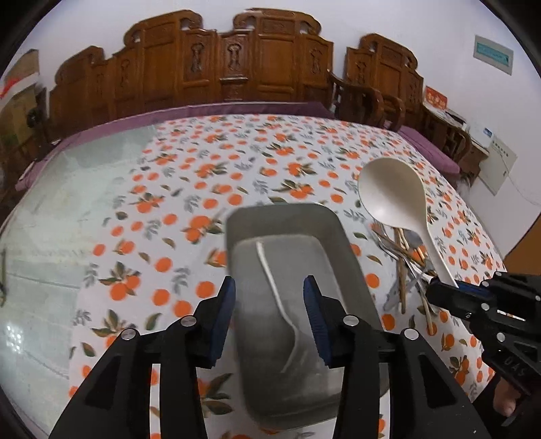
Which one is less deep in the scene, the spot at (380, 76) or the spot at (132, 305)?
the spot at (132, 305)
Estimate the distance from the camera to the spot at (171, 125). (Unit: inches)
19.7 in
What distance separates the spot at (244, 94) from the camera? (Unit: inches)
40.1 in
